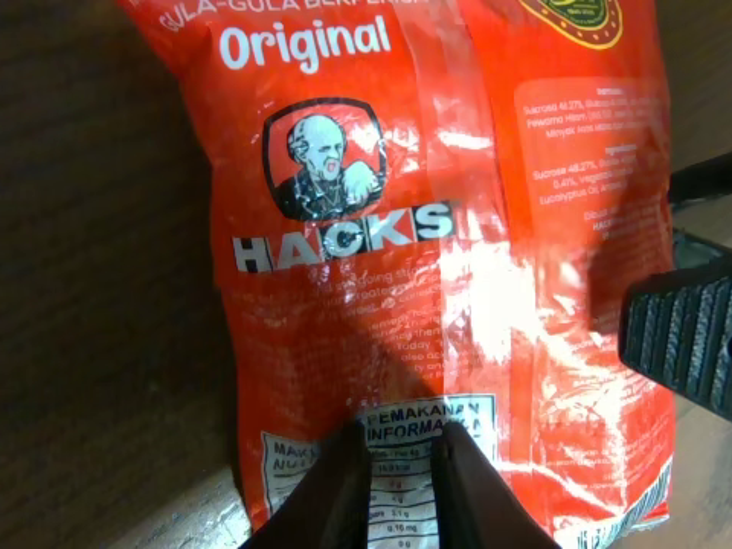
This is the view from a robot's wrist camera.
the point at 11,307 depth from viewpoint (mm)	85
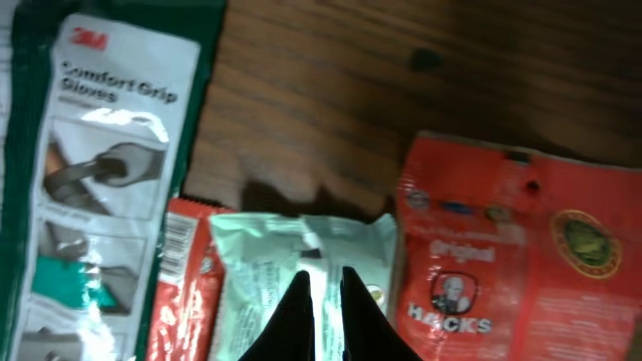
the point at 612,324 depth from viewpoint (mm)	129
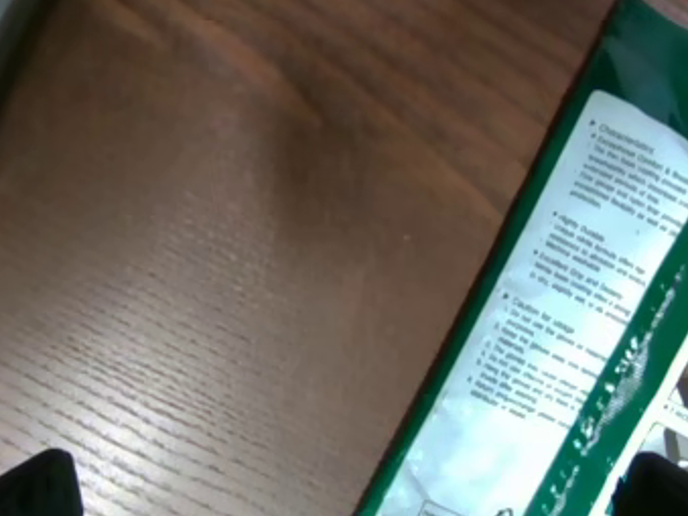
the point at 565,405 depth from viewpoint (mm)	235
